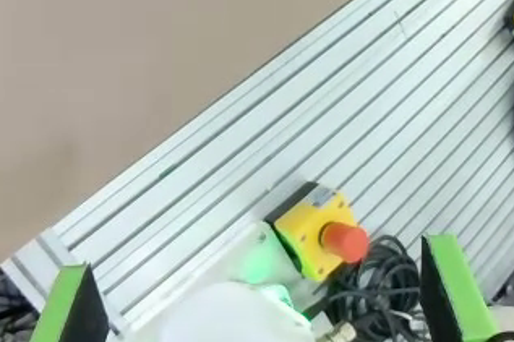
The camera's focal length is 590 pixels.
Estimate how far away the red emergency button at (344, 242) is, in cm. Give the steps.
Physical span ≈ 4.7 cm
Edge pixels: (322, 238), (366, 247)
Span in pixels = √((366 − 322)² + (247 − 238)²) = 45 px
Distance from the camera = focal length × physical span ÷ span in pixels = 590 × 4.7 ÷ 45 = 61.6 cm
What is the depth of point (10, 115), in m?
0.36
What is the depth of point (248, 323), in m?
0.53
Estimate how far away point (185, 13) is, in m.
0.42
